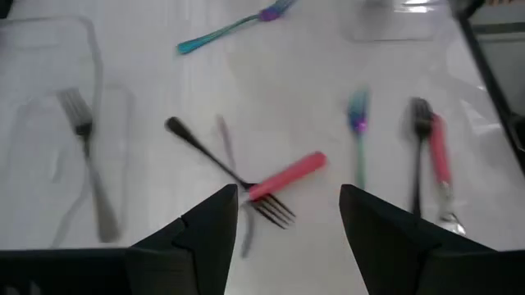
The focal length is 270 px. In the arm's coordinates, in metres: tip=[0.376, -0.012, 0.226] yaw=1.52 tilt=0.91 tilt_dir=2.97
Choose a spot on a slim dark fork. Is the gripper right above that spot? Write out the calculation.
Slim dark fork: at (77, 111)
Going straight down, the gripper lands at: (245, 268)
Gap right in the picture ≈ -0.232 m
Gap up in the picture ≈ 0.184 m
Picture right, in the arm's axes = (cos(yaw), sin(yaw)) = (cos(1.52), sin(1.52)) = (0.051, 0.999)
Picture up, in the arm's axes = (-sin(yaw), cos(yaw)) = (-0.999, 0.051)
Move = gap right × picture right + gap up × picture up = -0.232 × (0.051, 0.999) + 0.184 × (-0.999, 0.051) = (-0.196, -0.222) m
New position = tip + move = (0.376, -0.012) + (-0.196, -0.222) = (0.180, -0.234) m
Distance to move = √((-0.196)² + (-0.222)²) = 0.296 m
Lined up (within 0.02 m)? 0.296 ≥ 0.02, so no
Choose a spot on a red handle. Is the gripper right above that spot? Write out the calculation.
Red handle: at (312, 162)
Going straight down, the gripper lands at: (245, 268)
Gap right in the picture ≈ 0.067 m
Gap up in the picture ≈ 0.105 m
Picture right, in the arm's axes = (cos(yaw), sin(yaw)) = (cos(1.52), sin(1.52)) = (0.051, 0.999)
Picture up, in the arm's axes = (-sin(yaw), cos(yaw)) = (-0.999, 0.051)
Move = gap right × picture right + gap up × picture up = 0.067 × (0.051, 0.999) + 0.105 × (-0.999, 0.051) = (-0.101, 0.072) m
New position = tip + move = (0.376, -0.012) + (-0.101, 0.072) = (0.275, 0.060) m
Distance to move = √((-0.101)² + 0.072²) = 0.124 m
Lined up (within 0.02 m)? 0.124 ≥ 0.02, so no
